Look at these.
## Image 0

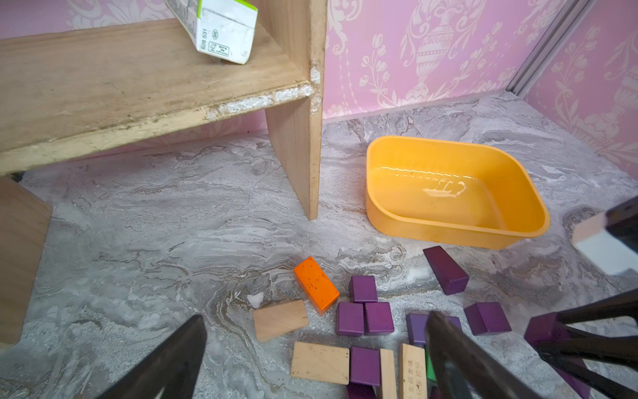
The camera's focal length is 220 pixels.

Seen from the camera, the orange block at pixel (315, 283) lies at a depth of 278 millimetres.
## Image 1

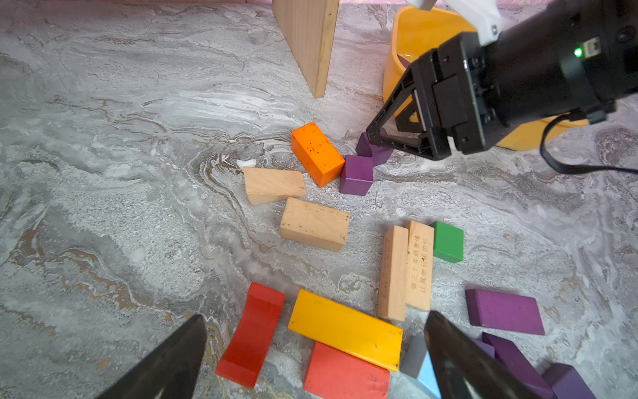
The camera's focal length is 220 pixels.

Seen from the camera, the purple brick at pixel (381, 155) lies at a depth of 250 millimetres.
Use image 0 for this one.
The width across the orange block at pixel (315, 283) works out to 32 millimetres.
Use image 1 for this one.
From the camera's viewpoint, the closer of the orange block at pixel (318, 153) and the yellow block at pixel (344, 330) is the yellow block.
